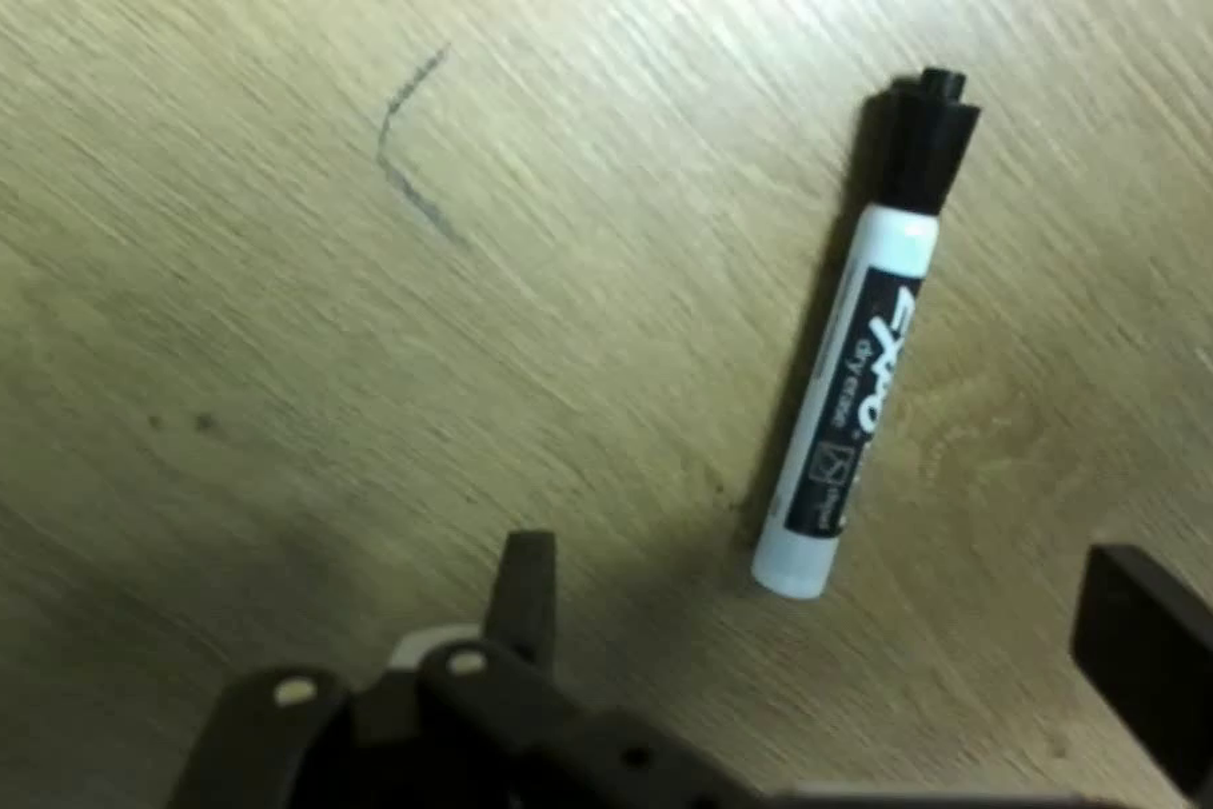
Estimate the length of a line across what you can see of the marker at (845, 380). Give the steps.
Real size ≈ 12.4 cm
Edge pixels: (779, 592), (944, 69)
Size in the image = √((944 - 779)² + (592 - 69)²) = 548 px
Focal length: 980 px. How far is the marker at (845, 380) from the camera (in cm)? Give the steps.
Depth = focal length × real size / size in the image = 980 × 12.4 / 548 = 22.2 cm
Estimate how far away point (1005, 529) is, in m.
0.264
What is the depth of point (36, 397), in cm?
22.2
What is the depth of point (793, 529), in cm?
24.0
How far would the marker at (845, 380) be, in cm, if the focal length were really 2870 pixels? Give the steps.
Depth = focal length × real size / size in the image = 2870 × 12.4 / 548 = 64.9 cm
